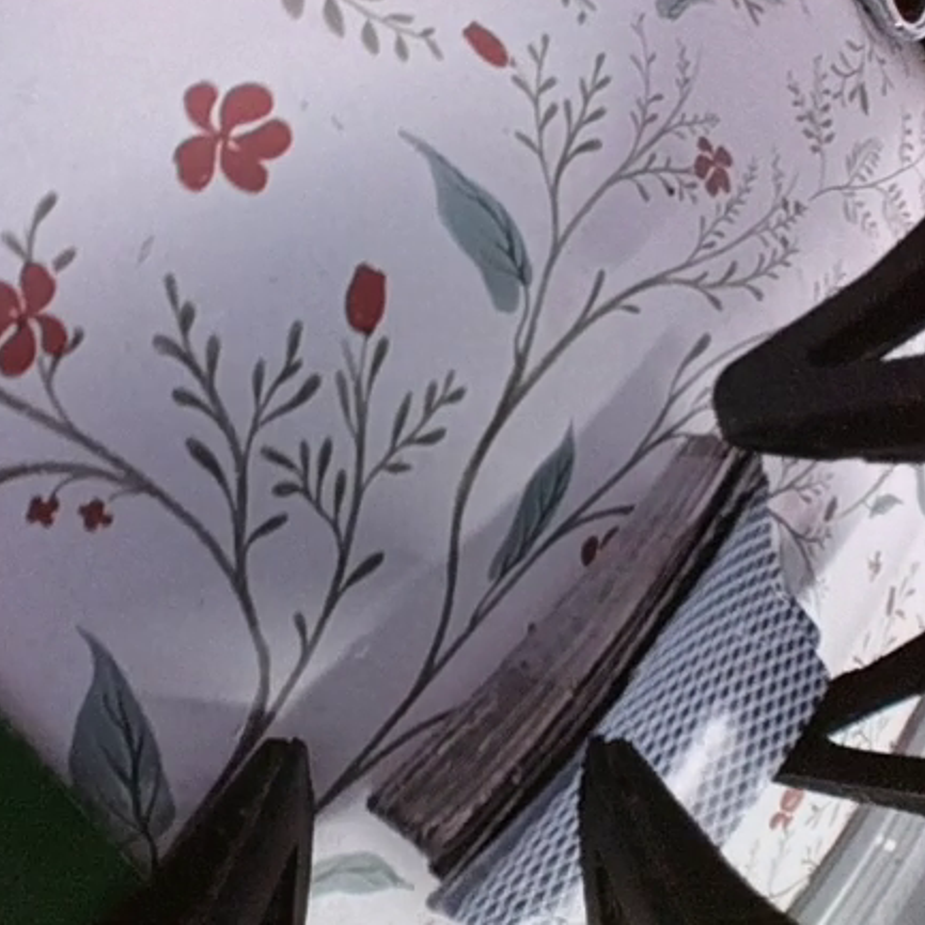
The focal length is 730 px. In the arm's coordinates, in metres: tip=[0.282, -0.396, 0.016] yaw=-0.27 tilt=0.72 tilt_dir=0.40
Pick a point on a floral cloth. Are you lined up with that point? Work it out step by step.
Floral cloth: pixel (261, 272)
Where the gripper would land, going straight down: (445, 771)
Offset right in the picture ≈ -0.019 m
Offset up in the picture ≈ 0.068 m
Picture right, in the arm's axes = (cos(yaw), sin(yaw)) = (cos(-0.27), sin(-0.27)) = (0.964, -0.267)
Picture up, in the arm's axes = (-sin(yaw), cos(yaw)) = (0.267, 0.964)
Move = offset right × picture right + offset up × picture up = -0.019 × (0.964, -0.267) + 0.068 × (0.267, 0.964) = (0.000, 0.071) m
Goal = tip + move = (0.282, -0.396) + (0.000, 0.071) = (0.282, -0.325) m
Distance to move = √(0.000² + 0.071²) = 0.071 m
Lined up (within 0.02 m)? 0.071 ≥ 0.02, so no
